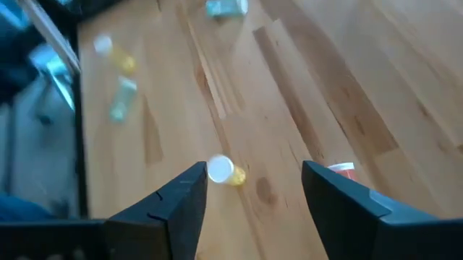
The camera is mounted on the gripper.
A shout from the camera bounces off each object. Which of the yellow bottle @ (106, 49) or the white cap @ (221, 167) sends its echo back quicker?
The white cap

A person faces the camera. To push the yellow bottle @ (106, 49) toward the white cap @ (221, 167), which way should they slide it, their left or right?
Left

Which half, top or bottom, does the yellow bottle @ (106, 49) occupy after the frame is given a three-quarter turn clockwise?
Bottom

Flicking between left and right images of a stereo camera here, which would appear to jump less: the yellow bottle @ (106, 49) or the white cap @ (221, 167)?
The yellow bottle

